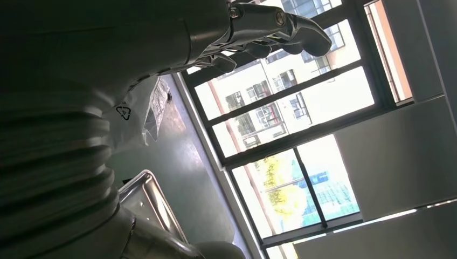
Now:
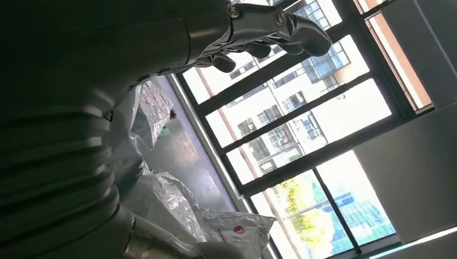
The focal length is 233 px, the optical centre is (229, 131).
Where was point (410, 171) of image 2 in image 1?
[382, 158]
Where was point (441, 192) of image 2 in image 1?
[405, 179]
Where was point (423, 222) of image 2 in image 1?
[385, 203]
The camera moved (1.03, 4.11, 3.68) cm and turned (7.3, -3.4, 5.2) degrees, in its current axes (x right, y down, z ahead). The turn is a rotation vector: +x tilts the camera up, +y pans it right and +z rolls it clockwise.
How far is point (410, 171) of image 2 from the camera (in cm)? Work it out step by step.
Same point in image 1: (382, 158)
Lens distortion: small
Without the rotation = (382, 158) rotated by (-7.3, 3.4, -5.2) degrees = (409, 175)
Disparity in y = 175 − 171 = 4 px, too small to triangulate
Depth by eye ≈ 234.0 cm
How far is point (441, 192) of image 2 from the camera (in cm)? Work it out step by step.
Same point in image 1: (405, 179)
Lens distortion: small
Without the rotation = (405, 179) rotated by (-7.3, 3.4, -5.2) degrees = (439, 196)
Disparity in y = 196 − 192 = 4 px, too small to triangulate
Depth by eye ≈ 227.5 cm
